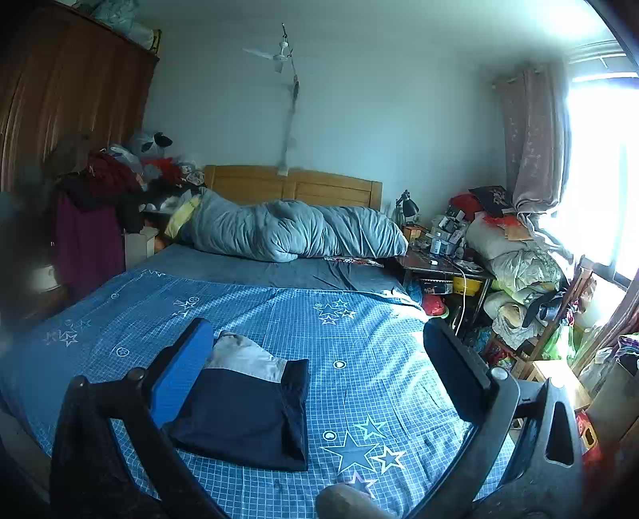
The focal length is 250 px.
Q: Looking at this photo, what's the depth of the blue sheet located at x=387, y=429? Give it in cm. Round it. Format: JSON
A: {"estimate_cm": 40}
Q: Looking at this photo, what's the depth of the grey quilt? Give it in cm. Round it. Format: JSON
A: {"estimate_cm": 128}
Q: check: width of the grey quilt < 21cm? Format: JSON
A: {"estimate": false}
